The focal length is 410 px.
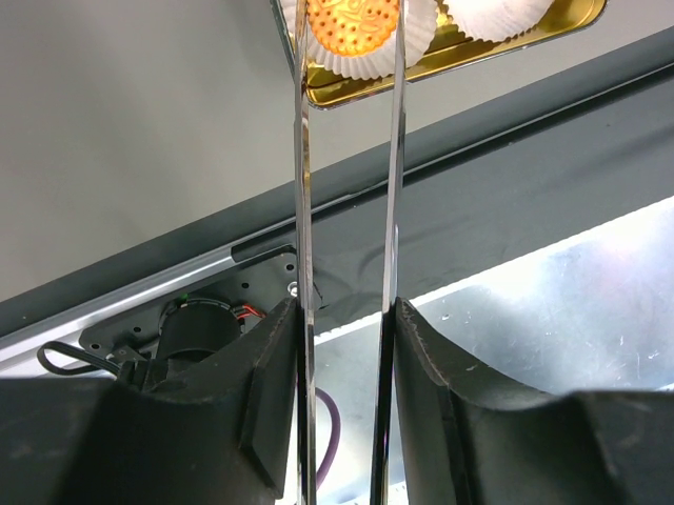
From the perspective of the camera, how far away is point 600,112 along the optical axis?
1.039 ft

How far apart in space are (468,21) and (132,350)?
0.360 meters

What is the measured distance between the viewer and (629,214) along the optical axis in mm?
378

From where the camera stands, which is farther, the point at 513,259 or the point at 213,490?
the point at 513,259

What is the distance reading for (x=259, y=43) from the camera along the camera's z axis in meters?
0.248

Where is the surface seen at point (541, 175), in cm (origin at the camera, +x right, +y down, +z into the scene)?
(16.5, -6.4, 33.8)

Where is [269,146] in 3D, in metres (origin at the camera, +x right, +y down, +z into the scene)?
(-0.051, -0.074, 0.287)

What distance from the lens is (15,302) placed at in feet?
1.067

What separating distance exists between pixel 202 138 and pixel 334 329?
0.210 metres

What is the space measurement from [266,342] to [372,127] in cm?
22.7

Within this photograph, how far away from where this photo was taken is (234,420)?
61mm

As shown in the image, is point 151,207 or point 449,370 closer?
point 449,370

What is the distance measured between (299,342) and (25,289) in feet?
0.989

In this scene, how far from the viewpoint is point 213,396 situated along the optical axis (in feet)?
0.198

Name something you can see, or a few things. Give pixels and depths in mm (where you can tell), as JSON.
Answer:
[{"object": "gold tin", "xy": [574, 15]}, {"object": "orange cookie", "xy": [353, 26]}, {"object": "white liner", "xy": [421, 37], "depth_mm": 240}]

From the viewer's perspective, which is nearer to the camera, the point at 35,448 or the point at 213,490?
the point at 35,448

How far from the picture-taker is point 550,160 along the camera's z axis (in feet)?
1.088

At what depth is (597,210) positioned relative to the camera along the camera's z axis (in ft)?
1.209
